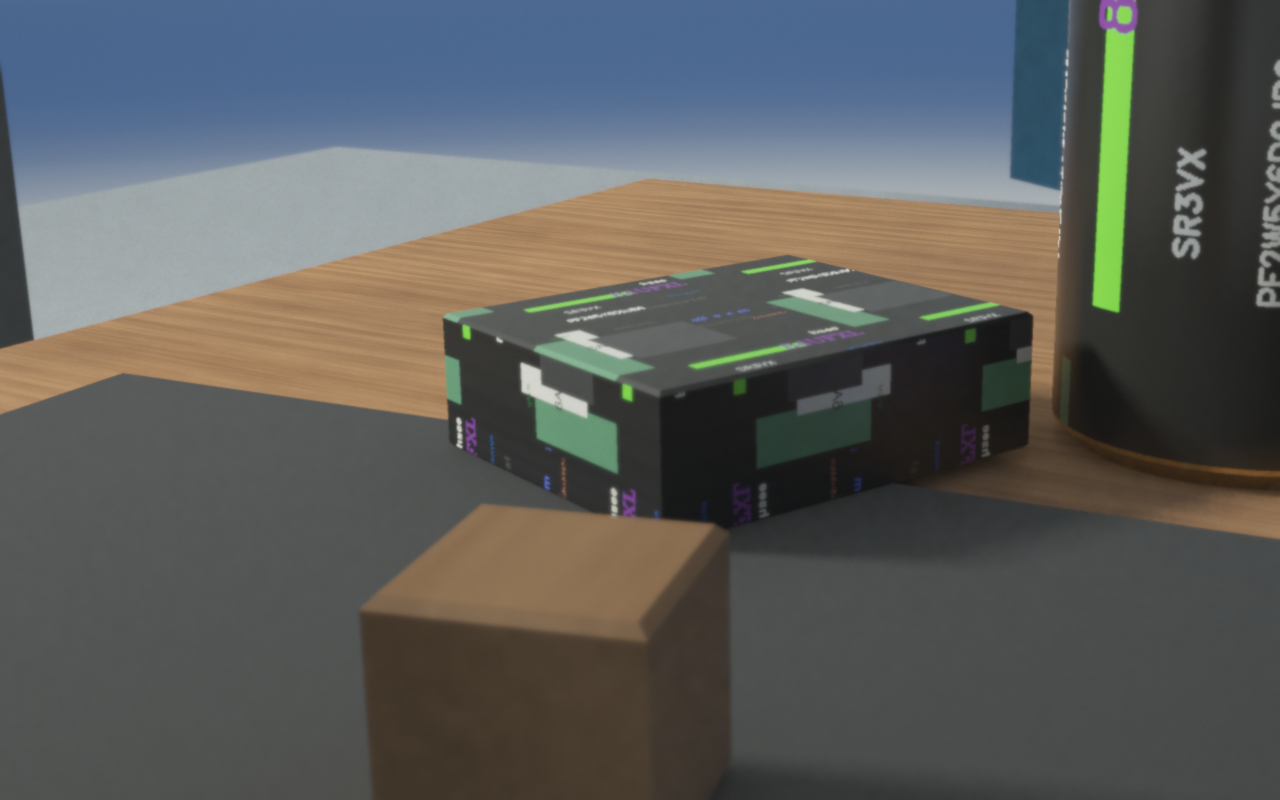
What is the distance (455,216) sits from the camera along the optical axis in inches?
196.19

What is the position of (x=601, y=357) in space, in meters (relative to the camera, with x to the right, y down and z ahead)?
(-0.007, -0.007, 0.305)

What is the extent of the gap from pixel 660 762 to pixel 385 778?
0.102 feet

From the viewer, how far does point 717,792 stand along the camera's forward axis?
213 millimetres

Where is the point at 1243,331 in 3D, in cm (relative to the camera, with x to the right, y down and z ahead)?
(10.5, -1.2, 30.9)

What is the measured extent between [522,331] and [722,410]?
0.164ft

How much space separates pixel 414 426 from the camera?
1.184 feet

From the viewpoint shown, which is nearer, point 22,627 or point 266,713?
point 266,713

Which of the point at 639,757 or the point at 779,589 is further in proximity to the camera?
the point at 779,589

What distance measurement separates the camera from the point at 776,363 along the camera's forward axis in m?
0.299

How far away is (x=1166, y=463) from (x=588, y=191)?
5.064 metres

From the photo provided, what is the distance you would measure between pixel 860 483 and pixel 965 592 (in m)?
0.047

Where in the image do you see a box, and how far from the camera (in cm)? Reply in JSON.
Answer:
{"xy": [736, 388], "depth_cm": 29.3}

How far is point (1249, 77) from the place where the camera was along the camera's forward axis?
0.297 m

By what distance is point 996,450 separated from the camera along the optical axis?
1.092 ft

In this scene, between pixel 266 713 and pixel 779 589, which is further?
pixel 779 589

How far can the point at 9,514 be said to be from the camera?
315 millimetres

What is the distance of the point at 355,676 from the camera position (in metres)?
0.247
